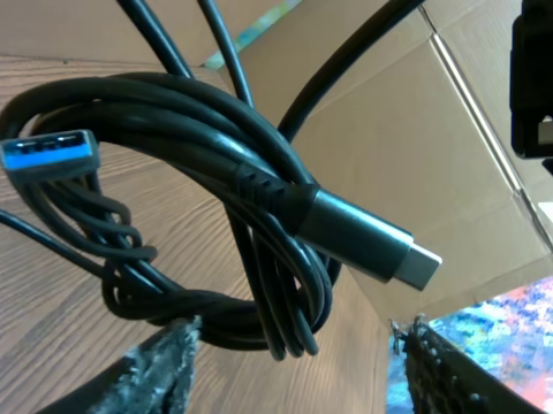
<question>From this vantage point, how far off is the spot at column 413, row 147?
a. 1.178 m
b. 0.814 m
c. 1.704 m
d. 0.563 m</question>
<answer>b. 0.814 m</answer>
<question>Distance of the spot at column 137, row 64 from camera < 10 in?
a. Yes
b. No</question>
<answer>b. No</answer>
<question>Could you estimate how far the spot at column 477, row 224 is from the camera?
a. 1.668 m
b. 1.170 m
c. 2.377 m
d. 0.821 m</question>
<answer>d. 0.821 m</answer>
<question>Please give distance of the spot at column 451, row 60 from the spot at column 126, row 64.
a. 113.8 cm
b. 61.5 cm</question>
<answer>b. 61.5 cm</answer>
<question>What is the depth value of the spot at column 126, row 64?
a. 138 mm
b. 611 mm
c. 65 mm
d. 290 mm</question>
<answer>b. 611 mm</answer>
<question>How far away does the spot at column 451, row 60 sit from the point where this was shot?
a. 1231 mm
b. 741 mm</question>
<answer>b. 741 mm</answer>
